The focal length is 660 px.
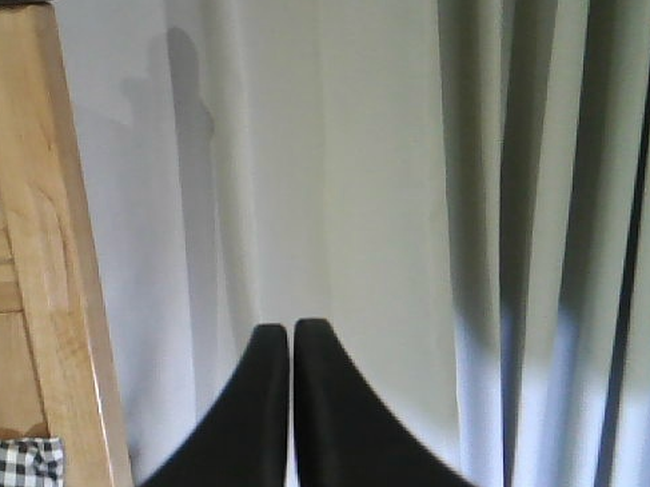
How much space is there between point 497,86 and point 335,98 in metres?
0.197

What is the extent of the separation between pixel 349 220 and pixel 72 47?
1.216ft

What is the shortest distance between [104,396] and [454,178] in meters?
0.483

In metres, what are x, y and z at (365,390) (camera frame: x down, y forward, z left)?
(0.020, 0.094, -0.005)

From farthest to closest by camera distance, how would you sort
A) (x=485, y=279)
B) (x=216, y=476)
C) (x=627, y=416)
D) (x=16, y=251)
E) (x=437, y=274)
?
(x=627, y=416), (x=485, y=279), (x=437, y=274), (x=16, y=251), (x=216, y=476)

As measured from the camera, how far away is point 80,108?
74.2cm

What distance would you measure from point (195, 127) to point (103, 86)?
11.4cm

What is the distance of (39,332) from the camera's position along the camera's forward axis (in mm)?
666

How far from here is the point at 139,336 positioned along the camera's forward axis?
82.1cm

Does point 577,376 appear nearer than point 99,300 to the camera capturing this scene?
No

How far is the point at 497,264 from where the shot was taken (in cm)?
86.8

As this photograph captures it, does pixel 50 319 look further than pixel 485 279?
No

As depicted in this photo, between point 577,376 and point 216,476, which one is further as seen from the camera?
point 577,376

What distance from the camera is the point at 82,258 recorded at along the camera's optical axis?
0.661 metres

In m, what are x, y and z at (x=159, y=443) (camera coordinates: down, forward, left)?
(0.250, 0.839, 0.207)

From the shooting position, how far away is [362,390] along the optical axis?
0.313ft

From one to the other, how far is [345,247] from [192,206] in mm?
189

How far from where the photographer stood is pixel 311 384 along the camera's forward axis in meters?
0.096

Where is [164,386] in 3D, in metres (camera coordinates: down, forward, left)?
(0.179, 0.836, 0.201)

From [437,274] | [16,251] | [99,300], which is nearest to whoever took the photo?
[16,251]

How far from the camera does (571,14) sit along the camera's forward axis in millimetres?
774

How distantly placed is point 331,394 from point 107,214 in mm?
736

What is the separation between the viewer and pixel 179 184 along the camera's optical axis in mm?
782
